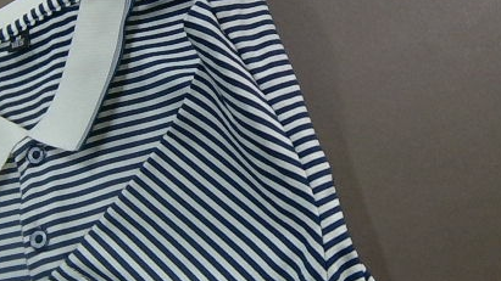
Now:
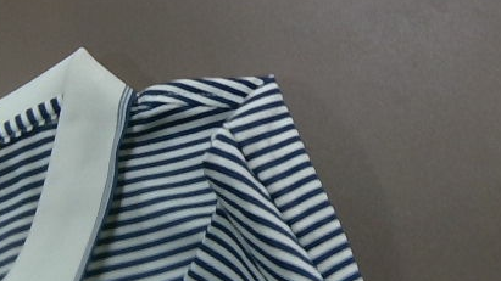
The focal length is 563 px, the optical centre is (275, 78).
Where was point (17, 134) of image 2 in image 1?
[49, 13]
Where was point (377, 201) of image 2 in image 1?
[328, 62]
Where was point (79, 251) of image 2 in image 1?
[94, 100]
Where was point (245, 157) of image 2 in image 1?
[219, 20]
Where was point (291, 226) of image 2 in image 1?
[255, 76]
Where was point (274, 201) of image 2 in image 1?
[241, 56]
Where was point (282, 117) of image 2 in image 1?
out of view
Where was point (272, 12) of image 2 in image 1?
out of view
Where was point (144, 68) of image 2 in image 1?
out of view
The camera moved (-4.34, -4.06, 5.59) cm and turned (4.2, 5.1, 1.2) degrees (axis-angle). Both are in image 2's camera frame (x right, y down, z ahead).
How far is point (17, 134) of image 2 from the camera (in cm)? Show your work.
Same point in image 1: (49, 13)
Lens distortion: small
Without the rotation = (49, 13) rotated by (-4.2, -5.1, -1.2) degrees = (-11, 58)
Shift in y = 58 − 134 = -76 px
Pixels from centre = 58 − 78 = -20 px
Depth = (focal length × move down − pixels from centre × move ahead) ÷ shift = (563 × (-4.06) − (-20) × 5.59) ÷ (-76) = (-2285.78 − (-111.8)) ÷ (-76) = -2173.98 ÷ (-76) = 28.6 cm
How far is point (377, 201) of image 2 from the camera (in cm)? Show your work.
Same point in image 1: (328, 62)
Lens distortion: small
Without the rotation = (328, 62) rotated by (-4.2, -5.1, -1.2) degrees = (278, 103)
Shift in x = 278 − 377 = -99 px
Pixels from centre = 278 − 275 = 3 px
Depth = (focal length × move right − pixels from centre × move ahead) ÷ shift = (563 × (-4.34) − 3 × 5.59) ÷ (-99) = (-2443.42 − 16.77) ÷ (-99) = -2460.19 ÷ (-99) = 24.9 cm
